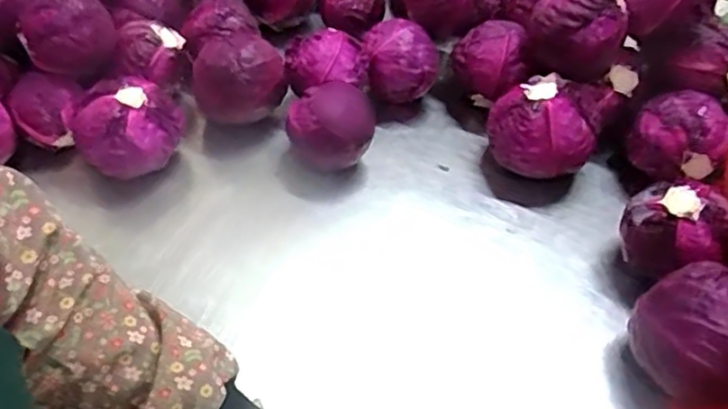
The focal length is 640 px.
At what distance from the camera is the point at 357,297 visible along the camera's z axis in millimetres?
770

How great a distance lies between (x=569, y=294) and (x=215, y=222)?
0.44 meters

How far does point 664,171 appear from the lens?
84.0 cm

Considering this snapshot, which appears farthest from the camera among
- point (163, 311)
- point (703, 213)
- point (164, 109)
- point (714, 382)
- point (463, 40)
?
point (463, 40)

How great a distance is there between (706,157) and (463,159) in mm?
294

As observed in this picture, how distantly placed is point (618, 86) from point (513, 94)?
0.17 m

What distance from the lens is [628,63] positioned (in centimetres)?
87.7

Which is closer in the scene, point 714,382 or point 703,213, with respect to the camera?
point 714,382

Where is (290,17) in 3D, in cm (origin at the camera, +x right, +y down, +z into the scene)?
(-12.4, -30.9, 104.1)

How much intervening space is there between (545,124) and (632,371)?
0.983 feet

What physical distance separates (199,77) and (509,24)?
0.44 metres

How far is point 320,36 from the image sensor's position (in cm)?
90.2

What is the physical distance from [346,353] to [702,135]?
502 millimetres

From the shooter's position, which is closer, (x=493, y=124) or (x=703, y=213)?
(x=703, y=213)

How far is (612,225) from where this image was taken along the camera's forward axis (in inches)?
32.66

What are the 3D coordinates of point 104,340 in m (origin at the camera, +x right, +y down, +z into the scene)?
(-0.171, 0.089, 0.410)

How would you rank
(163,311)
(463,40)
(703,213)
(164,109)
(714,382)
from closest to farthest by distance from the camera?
(163,311), (714,382), (703,213), (164,109), (463,40)

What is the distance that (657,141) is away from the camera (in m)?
0.82

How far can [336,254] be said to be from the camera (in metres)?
0.80

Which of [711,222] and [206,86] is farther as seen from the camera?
[206,86]

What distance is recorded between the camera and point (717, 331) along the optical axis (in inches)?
23.84

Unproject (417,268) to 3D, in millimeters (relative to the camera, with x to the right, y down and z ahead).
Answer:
(64, 78, 798)

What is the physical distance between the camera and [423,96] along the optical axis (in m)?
0.98
